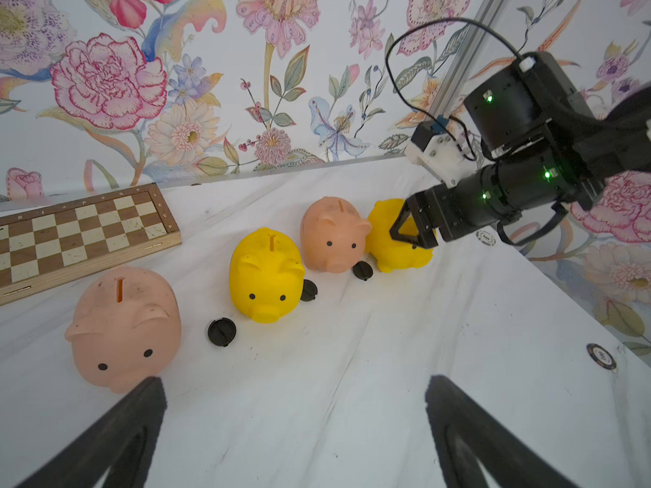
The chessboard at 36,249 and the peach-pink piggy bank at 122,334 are 22 centimeters apart.
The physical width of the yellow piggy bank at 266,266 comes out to 9 centimeters.
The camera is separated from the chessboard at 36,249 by 36 centimeters.
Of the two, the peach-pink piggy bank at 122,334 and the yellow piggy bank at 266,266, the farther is the yellow piggy bank.
